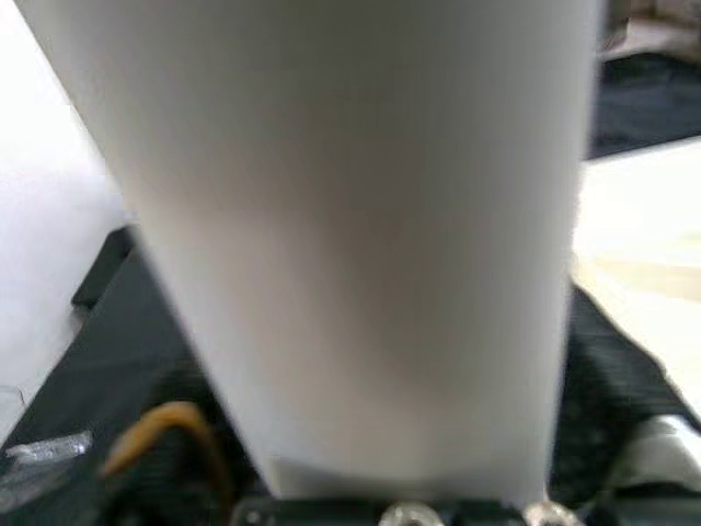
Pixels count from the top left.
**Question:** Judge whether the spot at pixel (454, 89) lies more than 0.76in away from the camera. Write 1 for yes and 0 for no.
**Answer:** 1

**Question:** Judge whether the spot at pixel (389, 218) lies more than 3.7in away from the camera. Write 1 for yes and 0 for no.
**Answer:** 0

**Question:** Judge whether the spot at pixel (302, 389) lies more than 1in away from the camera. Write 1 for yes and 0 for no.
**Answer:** 1

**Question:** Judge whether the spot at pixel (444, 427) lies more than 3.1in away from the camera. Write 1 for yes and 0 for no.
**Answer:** 0

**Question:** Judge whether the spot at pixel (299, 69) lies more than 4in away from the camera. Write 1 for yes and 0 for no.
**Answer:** 0

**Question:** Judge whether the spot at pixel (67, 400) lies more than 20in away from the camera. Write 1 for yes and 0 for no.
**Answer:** 0

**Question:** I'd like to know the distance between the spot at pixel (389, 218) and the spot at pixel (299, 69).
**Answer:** roughly 0.6in

